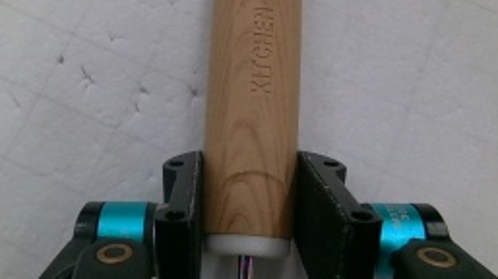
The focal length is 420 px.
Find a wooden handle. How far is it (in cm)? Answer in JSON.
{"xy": [250, 142], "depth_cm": 8.7}
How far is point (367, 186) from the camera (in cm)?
11.5
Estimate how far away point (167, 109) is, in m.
0.117
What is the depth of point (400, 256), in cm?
6.6
